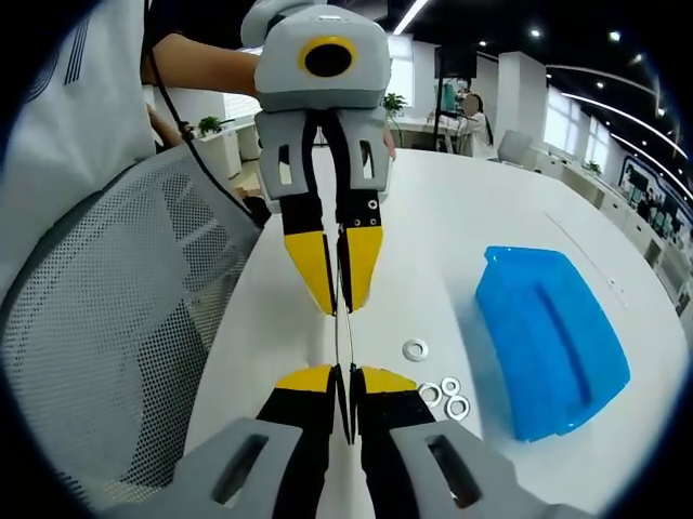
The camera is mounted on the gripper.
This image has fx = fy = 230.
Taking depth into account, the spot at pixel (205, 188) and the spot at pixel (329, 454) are twenty-nine centimetres apart.
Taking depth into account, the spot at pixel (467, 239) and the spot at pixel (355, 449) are twenty-eight centimetres apart.
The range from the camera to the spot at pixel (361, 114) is twelve centimetres.
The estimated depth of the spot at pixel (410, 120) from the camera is two hundred thirteen centimetres.
